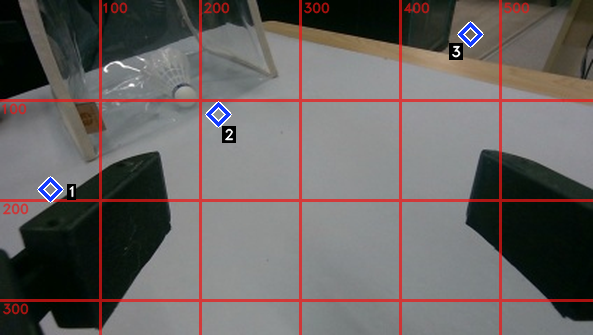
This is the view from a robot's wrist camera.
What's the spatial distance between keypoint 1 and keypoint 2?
Roughly 17.9 cm.

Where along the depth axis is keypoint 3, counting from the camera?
Roughly 210.3 cm.

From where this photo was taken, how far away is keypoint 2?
Roughly 35.4 cm.

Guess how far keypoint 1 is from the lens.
Roughly 28.9 cm.

